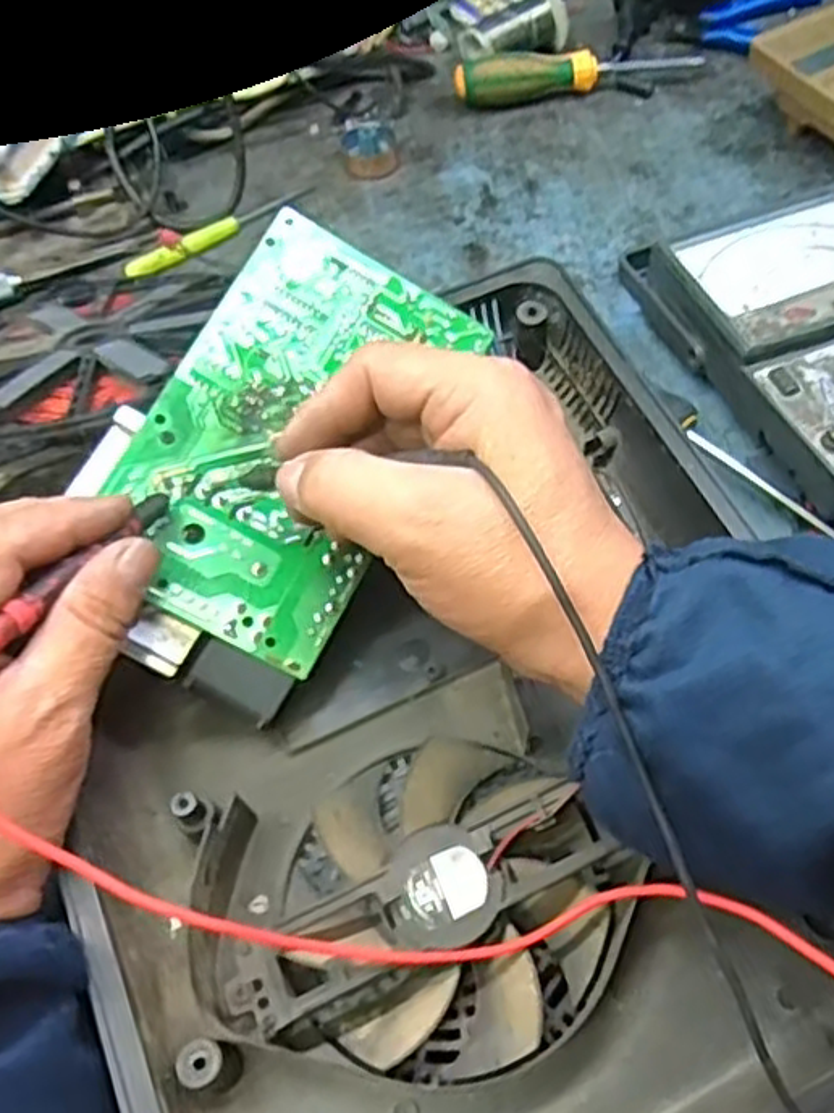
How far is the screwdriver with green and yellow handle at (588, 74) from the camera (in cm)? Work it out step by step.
Opposite edges: (455, 96), (703, 56)
Real span ≈ 16.0 cm
Span in the image = √((703 − 455)² + (96 − 56)²) = 251 px
Focal length ≈ 960 px
Distance = focal length × real span ÷ span in the image = 960 × 16.0 ÷ 251 = 61.2 cm
